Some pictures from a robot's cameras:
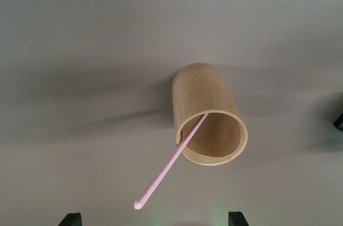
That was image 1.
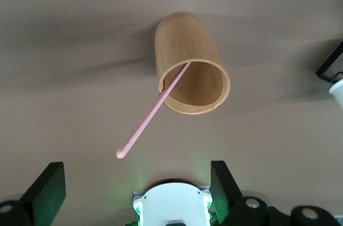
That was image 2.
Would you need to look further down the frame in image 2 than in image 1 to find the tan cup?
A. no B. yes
A. no

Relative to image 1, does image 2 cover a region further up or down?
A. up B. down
B. down

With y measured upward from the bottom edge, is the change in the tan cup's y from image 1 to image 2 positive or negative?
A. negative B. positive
B. positive

